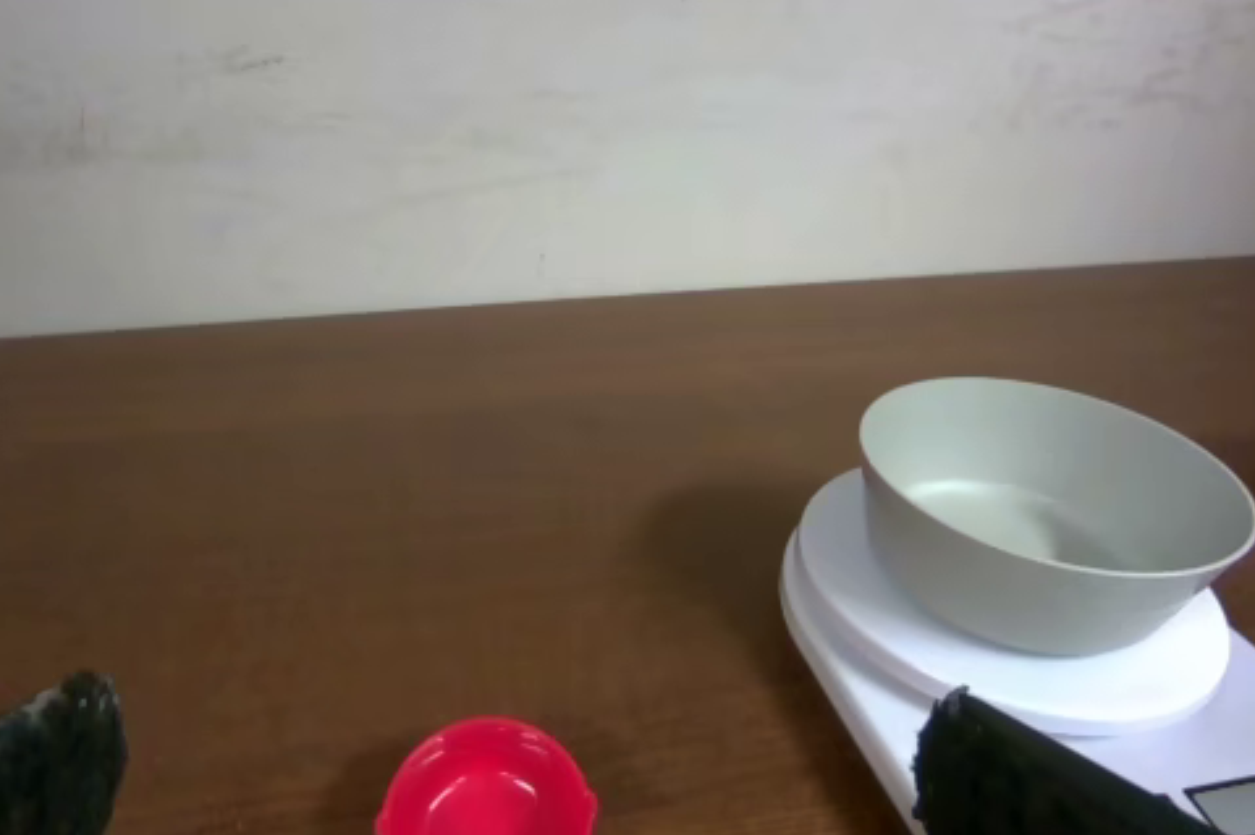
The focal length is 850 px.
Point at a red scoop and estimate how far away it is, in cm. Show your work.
Location: (480, 807)
Endpoints: (381, 808), (598, 808)
Size in pixels = 598 - 381 = 217 px
Real size ~ 6.1 cm
Distance = focal length * real size / size in pixels = 850 * 6.1 / 217 = 23.9 cm
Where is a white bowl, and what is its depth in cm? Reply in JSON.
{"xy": [1059, 516], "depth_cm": 32.6}
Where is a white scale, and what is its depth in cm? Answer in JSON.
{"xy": [844, 626], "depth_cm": 29.5}
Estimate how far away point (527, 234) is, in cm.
61.1
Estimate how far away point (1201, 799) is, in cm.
24.9
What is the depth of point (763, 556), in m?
0.378
